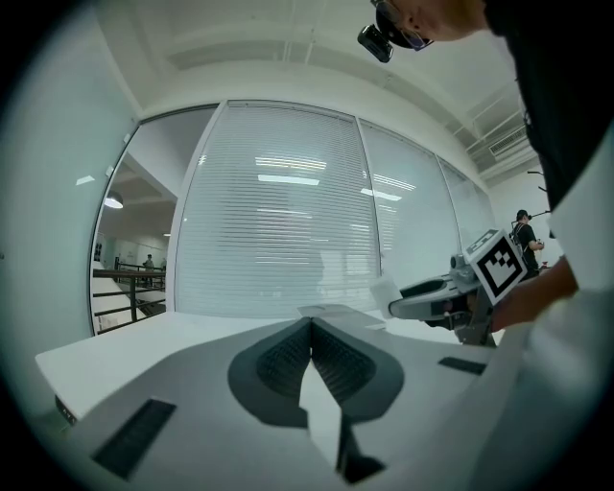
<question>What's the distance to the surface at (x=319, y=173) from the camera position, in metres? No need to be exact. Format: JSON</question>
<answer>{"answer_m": 0.79}</answer>
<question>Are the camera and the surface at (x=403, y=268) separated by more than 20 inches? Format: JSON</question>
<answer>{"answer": true}</answer>
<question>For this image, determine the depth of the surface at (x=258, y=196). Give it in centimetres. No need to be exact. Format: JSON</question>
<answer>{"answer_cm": 69}</answer>
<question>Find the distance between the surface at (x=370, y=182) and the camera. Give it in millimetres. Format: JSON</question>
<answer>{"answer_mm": 842}</answer>
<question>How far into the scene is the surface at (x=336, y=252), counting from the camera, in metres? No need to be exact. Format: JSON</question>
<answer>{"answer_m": 0.73}</answer>
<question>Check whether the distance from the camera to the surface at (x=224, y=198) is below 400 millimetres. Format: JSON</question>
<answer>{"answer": false}</answer>
